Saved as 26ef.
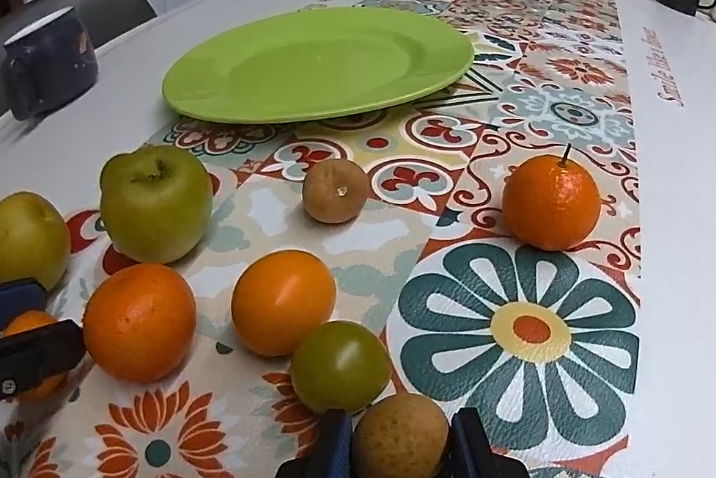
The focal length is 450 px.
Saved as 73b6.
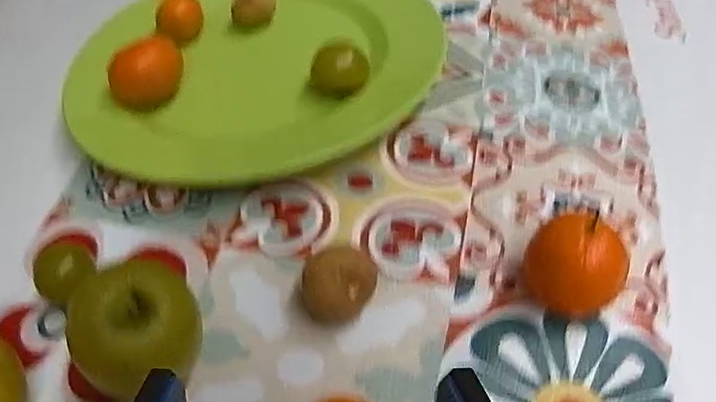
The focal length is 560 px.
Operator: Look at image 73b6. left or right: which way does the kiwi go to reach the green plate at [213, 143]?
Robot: left
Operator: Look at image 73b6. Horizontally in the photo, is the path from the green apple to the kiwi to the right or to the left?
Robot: right
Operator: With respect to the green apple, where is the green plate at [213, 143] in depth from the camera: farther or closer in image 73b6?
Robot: farther
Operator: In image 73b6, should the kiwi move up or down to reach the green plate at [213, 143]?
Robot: up
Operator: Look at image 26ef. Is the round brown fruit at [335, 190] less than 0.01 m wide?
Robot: No
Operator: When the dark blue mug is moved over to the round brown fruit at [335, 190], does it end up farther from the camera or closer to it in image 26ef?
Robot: closer
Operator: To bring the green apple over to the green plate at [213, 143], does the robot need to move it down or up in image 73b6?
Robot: up
